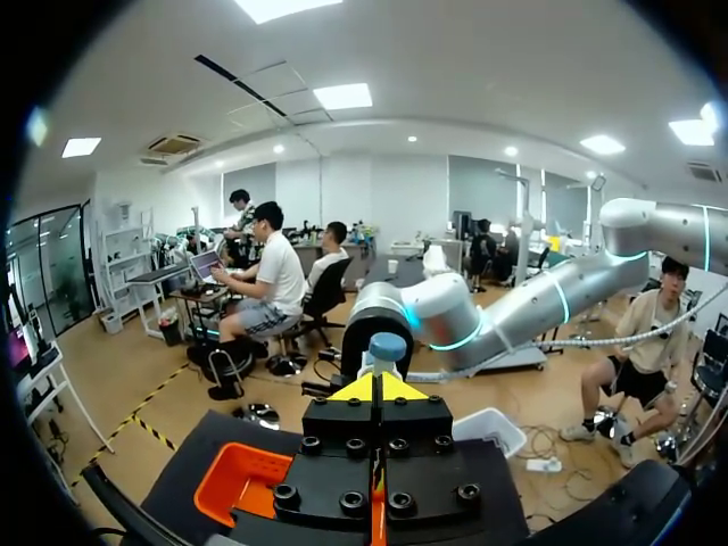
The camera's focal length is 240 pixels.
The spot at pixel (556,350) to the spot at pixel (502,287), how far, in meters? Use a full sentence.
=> The straight-line distance between the spot at pixel (556,350) and the spot at pixel (502,287) is 2.32 m.
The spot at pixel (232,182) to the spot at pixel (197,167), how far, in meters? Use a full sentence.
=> The straight-line distance between the spot at pixel (232,182) and the spot at pixel (197,167) is 1.22 m.
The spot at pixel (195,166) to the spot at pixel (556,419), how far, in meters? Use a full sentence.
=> The straight-line distance between the spot at pixel (195,166) and the spot at pixel (556,419) is 6.30 m.
